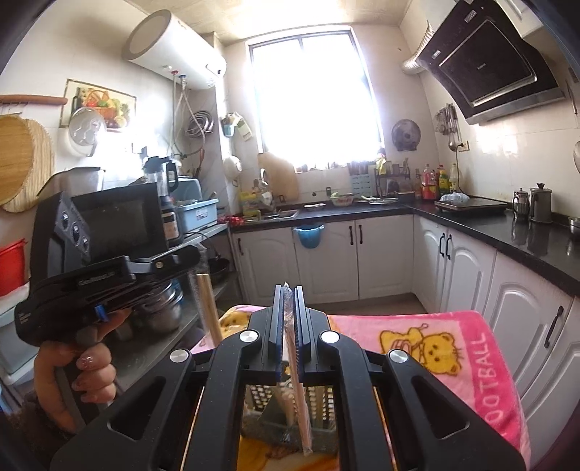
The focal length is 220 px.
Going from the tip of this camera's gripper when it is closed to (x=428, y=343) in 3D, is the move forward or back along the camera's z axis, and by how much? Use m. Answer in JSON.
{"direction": "forward", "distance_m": 0.280}

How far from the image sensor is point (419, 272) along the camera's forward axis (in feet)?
4.236

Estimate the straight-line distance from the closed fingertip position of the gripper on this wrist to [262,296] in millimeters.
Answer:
1544

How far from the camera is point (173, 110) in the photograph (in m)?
1.230

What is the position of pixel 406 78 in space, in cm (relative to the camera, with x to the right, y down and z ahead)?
(113.6, -152.7, 148.9)

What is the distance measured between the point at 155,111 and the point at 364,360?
5.796ft

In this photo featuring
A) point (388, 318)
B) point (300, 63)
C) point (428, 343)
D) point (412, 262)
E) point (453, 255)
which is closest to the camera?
point (428, 343)

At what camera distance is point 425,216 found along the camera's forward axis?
1.108 m

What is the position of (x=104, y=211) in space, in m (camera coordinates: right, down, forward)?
(-0.572, -0.083, 0.513)

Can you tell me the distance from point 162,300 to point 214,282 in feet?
1.735

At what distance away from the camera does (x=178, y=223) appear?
0.999m

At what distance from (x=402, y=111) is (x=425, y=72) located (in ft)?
1.702

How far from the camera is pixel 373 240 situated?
1382 millimetres

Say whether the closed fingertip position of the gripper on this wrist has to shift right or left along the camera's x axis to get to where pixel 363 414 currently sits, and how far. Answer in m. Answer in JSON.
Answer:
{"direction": "right", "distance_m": 0.020}

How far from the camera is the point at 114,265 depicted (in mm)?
108

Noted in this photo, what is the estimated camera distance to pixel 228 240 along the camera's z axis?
1.496 metres

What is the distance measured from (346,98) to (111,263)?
222.9 cm

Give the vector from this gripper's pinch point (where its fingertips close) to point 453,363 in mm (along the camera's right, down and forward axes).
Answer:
(354, 232, 191)

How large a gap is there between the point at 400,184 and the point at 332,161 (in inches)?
25.04

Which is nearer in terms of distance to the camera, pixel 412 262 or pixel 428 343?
pixel 428 343

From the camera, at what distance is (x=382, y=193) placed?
5.633ft

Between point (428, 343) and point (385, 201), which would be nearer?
point (428, 343)

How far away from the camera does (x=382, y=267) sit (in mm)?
1422

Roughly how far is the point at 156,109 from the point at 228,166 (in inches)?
30.80

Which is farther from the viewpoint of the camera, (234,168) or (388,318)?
(234,168)

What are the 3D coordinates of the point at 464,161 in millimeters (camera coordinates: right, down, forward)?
(1344, -590, 1225)

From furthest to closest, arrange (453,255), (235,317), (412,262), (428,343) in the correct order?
(412,262)
(453,255)
(235,317)
(428,343)
